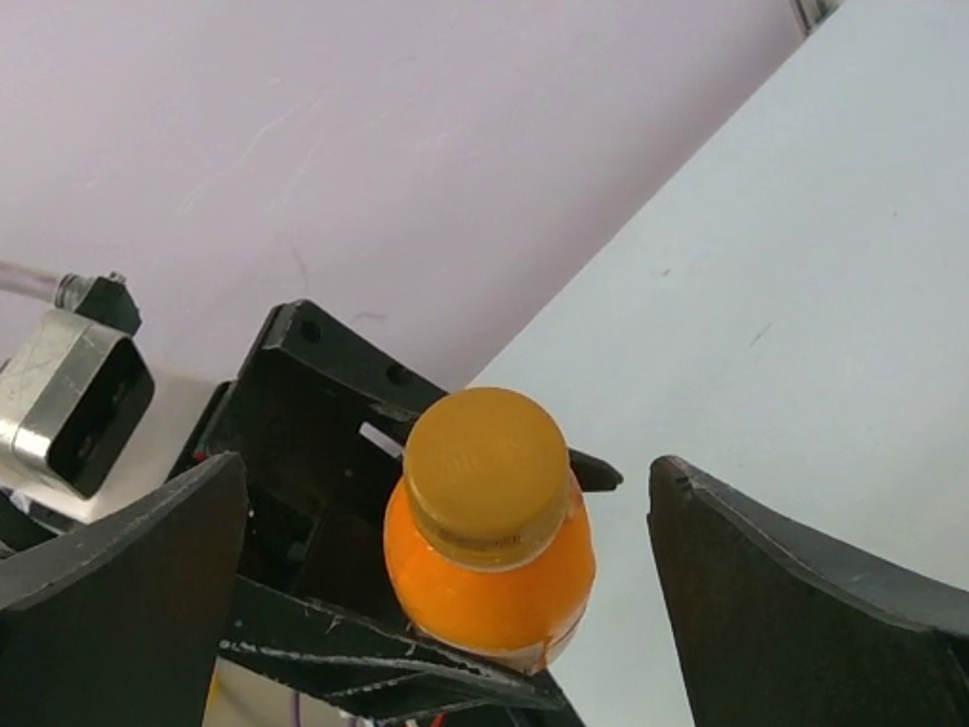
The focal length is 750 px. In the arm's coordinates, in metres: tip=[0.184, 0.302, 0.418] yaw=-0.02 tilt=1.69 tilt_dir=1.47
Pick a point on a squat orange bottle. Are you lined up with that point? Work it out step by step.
Squat orange bottle: pixel (487, 529)
Where the gripper would land if it went straight down: (518, 534)
Gap right in the picture ≈ -0.007 m
Gap up in the picture ≈ 0.003 m
Picture right, in the arm's axes = (cos(yaw), sin(yaw)) = (cos(-0.02), sin(-0.02)) = (1.000, -0.020)
Picture up, in the arm's axes = (-sin(yaw), cos(yaw)) = (0.020, 1.000)
Move = gap right × picture right + gap up × picture up = -0.007 × (1.000, -0.020) + 0.003 × (0.020, 1.000) = (-0.007, 0.003) m
New position = tip + move = (0.184, 0.302) + (-0.007, 0.003) = (0.177, 0.305) m
Length of the move = √((-0.007)² + 0.003²) = 0.008 m
Lined up (within 0.02 m)? 0.008 < 0.02, so yes
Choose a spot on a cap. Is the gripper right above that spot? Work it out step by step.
Cap: pixel (487, 458)
Where the gripper would land if it went straight down: (518, 534)
Gap right in the picture ≈ -0.002 m
Gap up in the picture ≈ 0.018 m
Picture right, in the arm's axes = (cos(yaw), sin(yaw)) = (cos(-0.02), sin(-0.02)) = (1.000, -0.020)
Picture up, in the arm's axes = (-sin(yaw), cos(yaw)) = (0.020, 1.000)
Move = gap right × picture right + gap up × picture up = -0.002 × (1.000, -0.020) + 0.018 × (0.020, 1.000) = (-0.002, 0.018) m
New position = tip + move = (0.184, 0.302) + (-0.002, 0.018) = (0.182, 0.320) m
Length of the move = √((-0.002)² + 0.018²) = 0.018 m
Lined up (within 0.02 m)? 0.018 < 0.02, so yes
